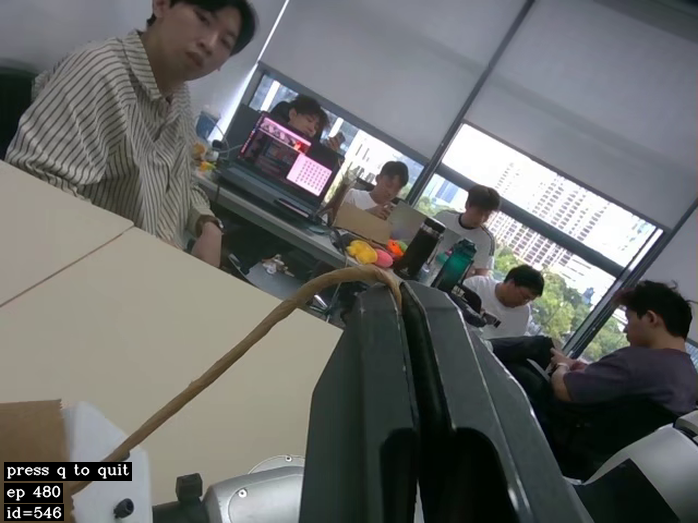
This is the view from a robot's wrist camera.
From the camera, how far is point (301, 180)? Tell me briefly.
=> Looks like 1.375 m.
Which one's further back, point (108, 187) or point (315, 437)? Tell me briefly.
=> Farther: point (108, 187)
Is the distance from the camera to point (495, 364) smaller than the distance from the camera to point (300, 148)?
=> yep
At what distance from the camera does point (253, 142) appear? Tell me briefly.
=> It's about 1.324 m away.
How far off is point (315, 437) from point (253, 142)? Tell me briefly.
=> Approximately 1.350 m.
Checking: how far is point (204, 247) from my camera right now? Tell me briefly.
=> The depth is 1.003 m.
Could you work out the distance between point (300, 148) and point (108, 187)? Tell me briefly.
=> Estimated: 0.658 m.
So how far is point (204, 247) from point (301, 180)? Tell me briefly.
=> 0.475 m or so.
